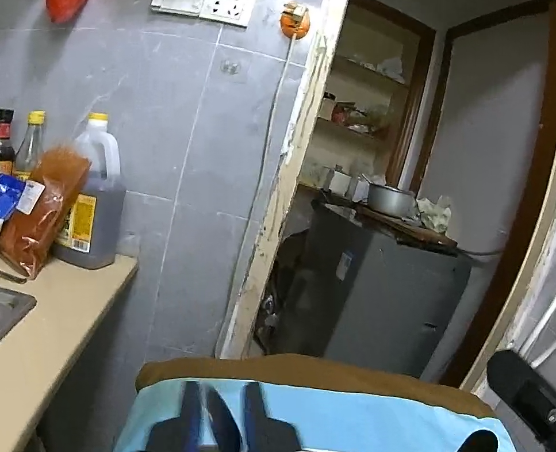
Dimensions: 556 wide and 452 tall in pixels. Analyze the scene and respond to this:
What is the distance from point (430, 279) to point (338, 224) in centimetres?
39.1

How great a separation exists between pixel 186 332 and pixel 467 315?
3.401 feet

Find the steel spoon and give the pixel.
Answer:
(226, 440)

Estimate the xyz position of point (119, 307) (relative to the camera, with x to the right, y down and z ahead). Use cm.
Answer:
(-31.4, 15.7, 64.1)

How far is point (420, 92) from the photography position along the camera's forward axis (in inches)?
72.43

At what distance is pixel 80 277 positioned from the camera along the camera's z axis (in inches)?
19.04

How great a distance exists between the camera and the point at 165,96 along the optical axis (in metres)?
0.573

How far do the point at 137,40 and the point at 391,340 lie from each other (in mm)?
1178

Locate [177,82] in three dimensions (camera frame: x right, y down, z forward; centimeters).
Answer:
(-16.3, -25.9, 57.0)

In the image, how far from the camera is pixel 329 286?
124.9cm

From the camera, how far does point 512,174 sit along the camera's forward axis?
3.655ft

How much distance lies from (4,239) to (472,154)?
65.02 inches

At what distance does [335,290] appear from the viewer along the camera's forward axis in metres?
1.201

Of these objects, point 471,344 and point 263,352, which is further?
point 263,352

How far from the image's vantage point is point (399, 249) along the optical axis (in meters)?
1.099

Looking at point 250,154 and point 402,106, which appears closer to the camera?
point 250,154

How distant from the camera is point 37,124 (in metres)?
0.513

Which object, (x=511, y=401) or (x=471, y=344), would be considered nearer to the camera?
(x=511, y=401)
